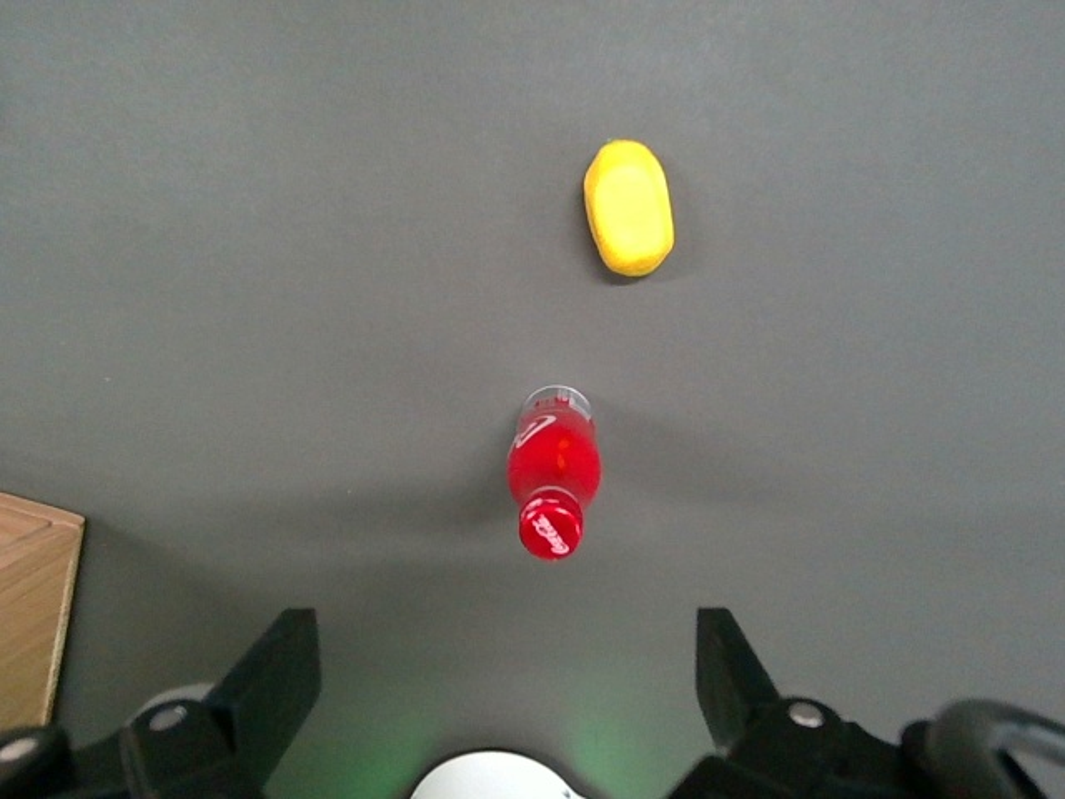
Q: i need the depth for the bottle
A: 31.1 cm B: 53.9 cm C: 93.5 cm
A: A
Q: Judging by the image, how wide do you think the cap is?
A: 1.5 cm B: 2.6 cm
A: B
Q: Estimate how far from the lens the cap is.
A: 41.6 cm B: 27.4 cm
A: B
